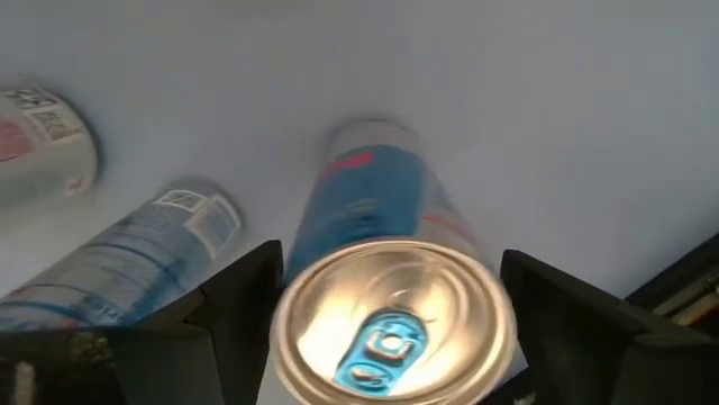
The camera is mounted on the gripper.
what's the side-to-side gap from the fingers to the blue can seen at x=388, y=304
Use inches. Digits only. Positive means right.
-0.2
